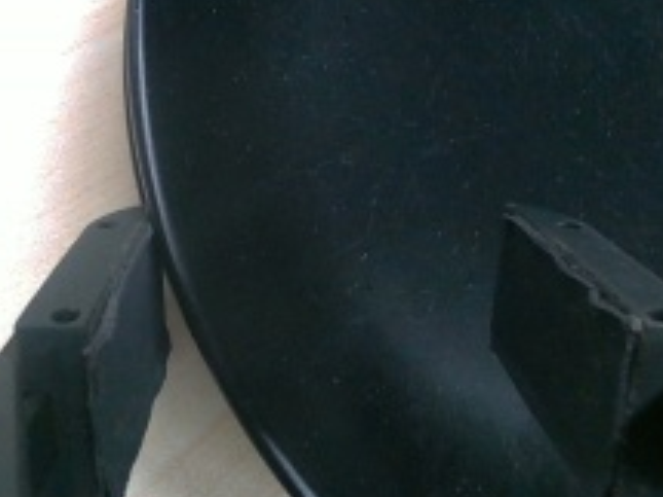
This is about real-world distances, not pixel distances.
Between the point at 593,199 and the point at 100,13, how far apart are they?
135 millimetres

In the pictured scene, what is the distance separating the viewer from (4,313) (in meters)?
0.122

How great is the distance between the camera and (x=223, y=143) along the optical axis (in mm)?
112

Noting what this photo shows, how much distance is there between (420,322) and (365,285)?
1.6 cm

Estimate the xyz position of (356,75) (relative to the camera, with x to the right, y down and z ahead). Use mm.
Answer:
(5, -39, 150)

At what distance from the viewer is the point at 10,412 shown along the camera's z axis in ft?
0.194

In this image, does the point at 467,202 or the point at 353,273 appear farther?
the point at 467,202

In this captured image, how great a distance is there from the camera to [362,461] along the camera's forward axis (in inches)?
4.25

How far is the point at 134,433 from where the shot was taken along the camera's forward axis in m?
0.083

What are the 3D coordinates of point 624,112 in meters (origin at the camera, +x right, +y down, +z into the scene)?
(0.083, -0.039, 0.197)

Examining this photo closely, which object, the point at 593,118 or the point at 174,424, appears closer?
the point at 174,424

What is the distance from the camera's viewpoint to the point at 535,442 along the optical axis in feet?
0.469

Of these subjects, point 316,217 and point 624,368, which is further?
point 316,217

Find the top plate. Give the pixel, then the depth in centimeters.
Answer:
(507,121), 17.8 centimeters

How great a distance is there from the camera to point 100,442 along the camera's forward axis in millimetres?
70

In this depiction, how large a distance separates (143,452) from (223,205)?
57mm

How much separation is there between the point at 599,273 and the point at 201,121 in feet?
0.207

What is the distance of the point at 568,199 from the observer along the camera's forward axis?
184mm
